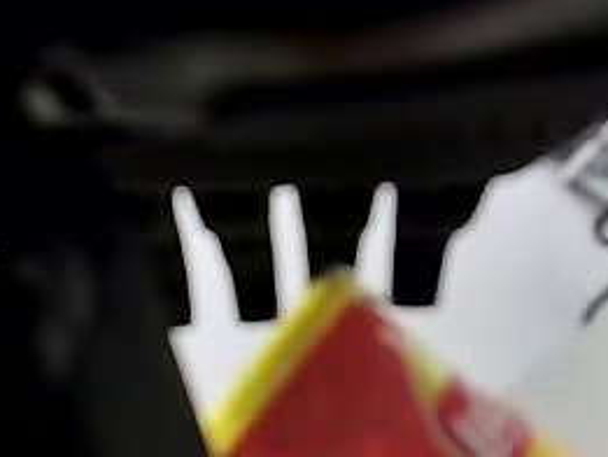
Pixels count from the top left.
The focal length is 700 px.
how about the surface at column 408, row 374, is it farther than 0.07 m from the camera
yes
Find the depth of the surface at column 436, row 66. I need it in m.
0.052
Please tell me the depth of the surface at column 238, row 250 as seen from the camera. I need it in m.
0.129
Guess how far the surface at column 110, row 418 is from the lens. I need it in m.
0.061
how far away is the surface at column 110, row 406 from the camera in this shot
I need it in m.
0.061
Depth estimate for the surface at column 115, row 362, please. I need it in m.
0.063
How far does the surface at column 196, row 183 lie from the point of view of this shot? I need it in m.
0.068
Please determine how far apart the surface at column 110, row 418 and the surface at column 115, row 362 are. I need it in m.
0.005
